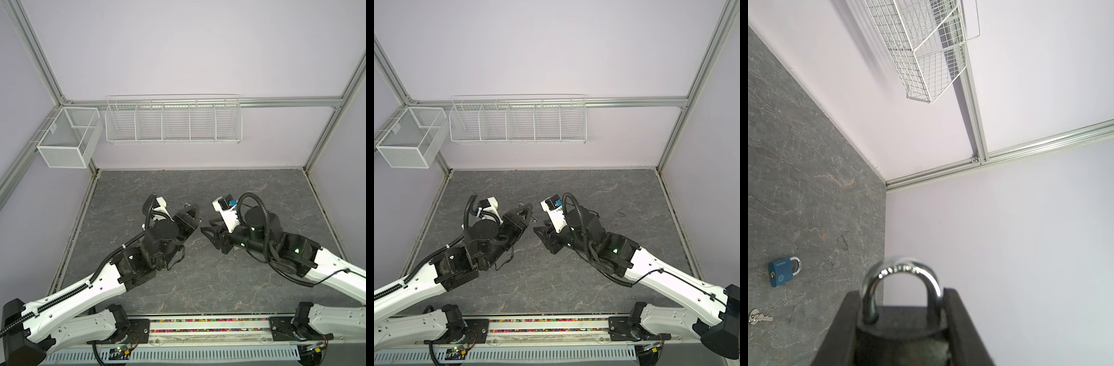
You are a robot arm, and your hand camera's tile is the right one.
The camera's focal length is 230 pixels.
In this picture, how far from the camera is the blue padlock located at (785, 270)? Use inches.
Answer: 14.4 inches.
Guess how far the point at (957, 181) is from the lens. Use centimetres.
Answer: 88.9 centimetres.
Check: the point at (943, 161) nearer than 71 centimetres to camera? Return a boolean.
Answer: False
